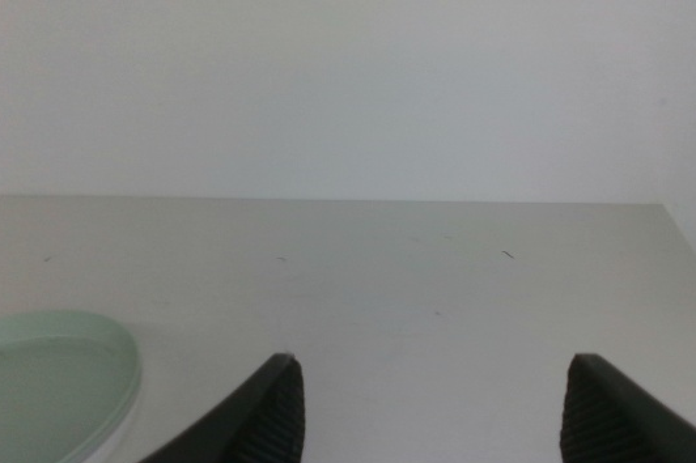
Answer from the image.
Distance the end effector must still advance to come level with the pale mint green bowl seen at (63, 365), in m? 0.262 m
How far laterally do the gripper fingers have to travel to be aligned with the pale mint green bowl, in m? Left: 0.250 m
